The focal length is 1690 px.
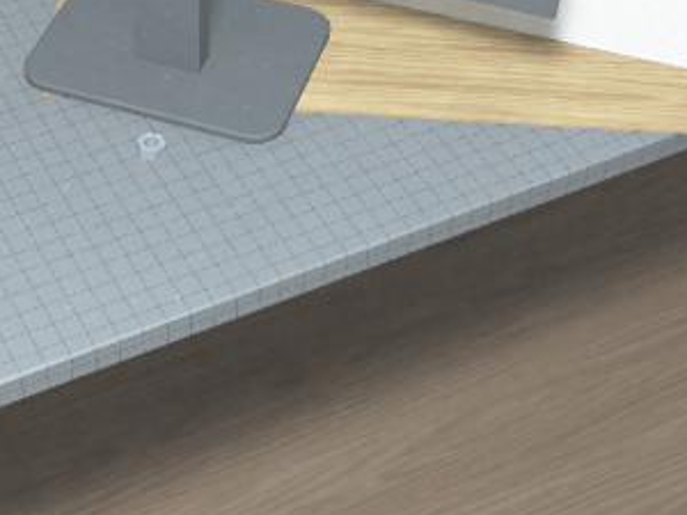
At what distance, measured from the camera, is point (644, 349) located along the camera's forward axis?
2150 mm

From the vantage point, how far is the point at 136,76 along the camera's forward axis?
4.412 feet

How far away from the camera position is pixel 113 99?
52.16 inches

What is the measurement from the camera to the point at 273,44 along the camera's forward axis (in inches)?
54.42

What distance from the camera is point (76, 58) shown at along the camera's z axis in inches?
53.36

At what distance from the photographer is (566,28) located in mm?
1415

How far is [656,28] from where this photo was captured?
139.1 cm

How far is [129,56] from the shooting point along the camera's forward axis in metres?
1.361

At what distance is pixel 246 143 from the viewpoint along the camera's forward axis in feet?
4.306
